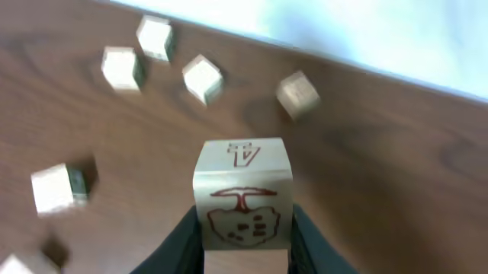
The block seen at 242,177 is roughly 3.1 cm across.
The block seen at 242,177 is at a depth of 7.7 cm.
